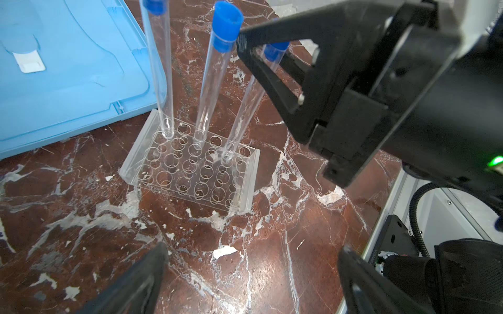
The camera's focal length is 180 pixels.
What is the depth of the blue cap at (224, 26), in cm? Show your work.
True span ≈ 1.5 cm
Edge pixels: (212, 25), (239, 29)
Span in the image = √((239 - 212)² + (29 - 25)²) = 27 px
Distance = focal length · true span / span in the image = 180 · 1.5 / 27 = 10.0 cm
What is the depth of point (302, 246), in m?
0.241
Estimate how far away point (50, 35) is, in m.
0.212
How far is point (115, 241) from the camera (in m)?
0.172
